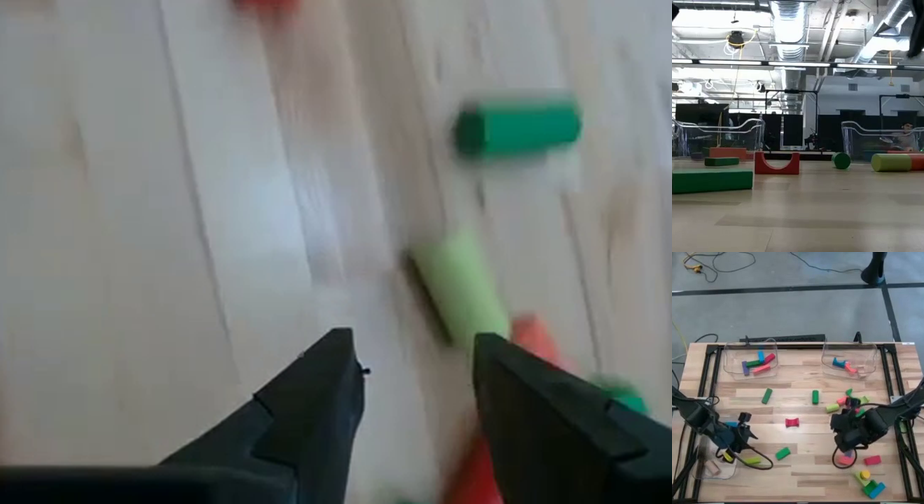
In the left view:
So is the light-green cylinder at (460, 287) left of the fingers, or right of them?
right
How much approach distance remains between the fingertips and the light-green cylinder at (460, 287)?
around 0.145 m
